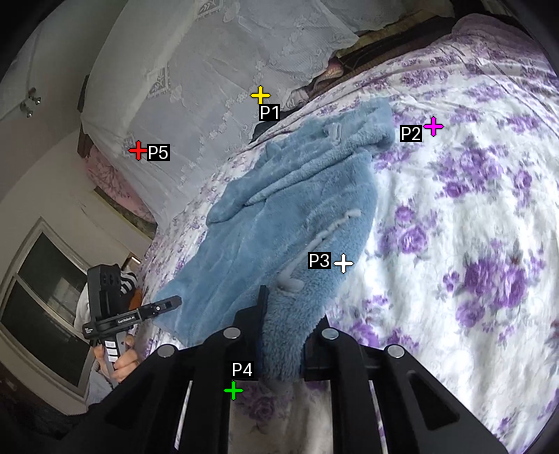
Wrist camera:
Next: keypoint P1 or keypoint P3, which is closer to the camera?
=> Keypoint P3.
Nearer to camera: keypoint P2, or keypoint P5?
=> Keypoint P2.
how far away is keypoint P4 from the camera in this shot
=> About 135 millimetres.
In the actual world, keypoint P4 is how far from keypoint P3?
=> About 129 millimetres.
